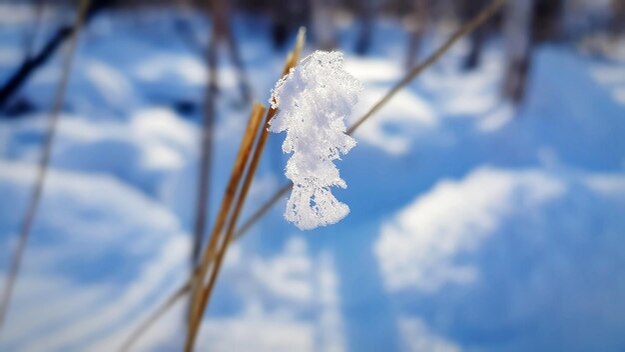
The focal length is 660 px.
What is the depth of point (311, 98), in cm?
13.1
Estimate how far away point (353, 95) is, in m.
0.13
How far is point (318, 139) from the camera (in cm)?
12.9
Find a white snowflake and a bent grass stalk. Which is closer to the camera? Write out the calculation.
White snowflake: pixel (315, 135), depth ≈ 13.0 cm
Bent grass stalk: pixel (227, 203), depth ≈ 17.3 cm
Comparison: 13.0 < 17.3
Closer to the camera: white snowflake
